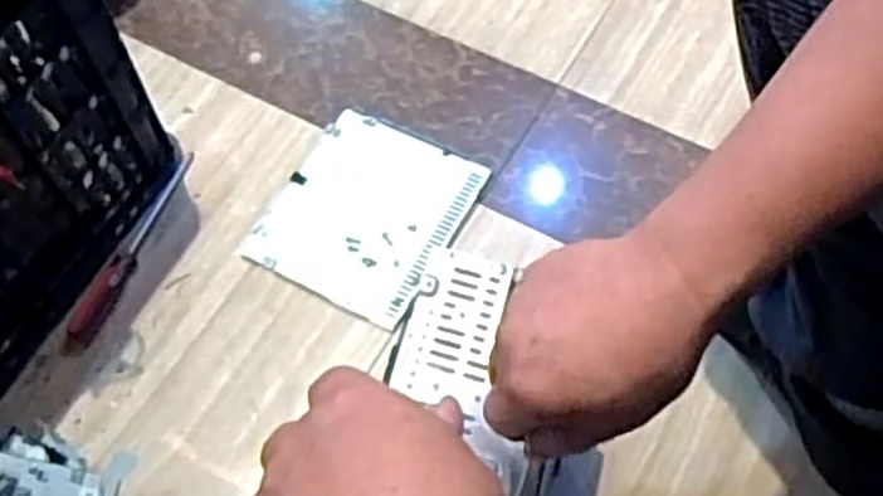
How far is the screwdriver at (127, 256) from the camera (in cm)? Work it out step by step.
Edges: (194, 157), (63, 354)
Physical size across the line of sight ≈ 20.5 cm
Size in pixels = √((194 − 63)² + (354 − 157)²) = 237 px
Focal length ≈ 920 px
Distance from the camera = focal length × physical size ÷ size in pixels = 920 × 20.5 ÷ 237 = 79.6 cm
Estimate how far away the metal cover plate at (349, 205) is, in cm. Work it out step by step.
Edges: (410, 134), (315, 292)
Physical size across the line of sight ≈ 16.3 cm
Size in pixels = √((410 − 315)² + (292 − 134)²) = 184 px
Distance from the camera = focal length × physical size ÷ size in pixels = 920 × 16.3 ÷ 184 = 81.5 cm
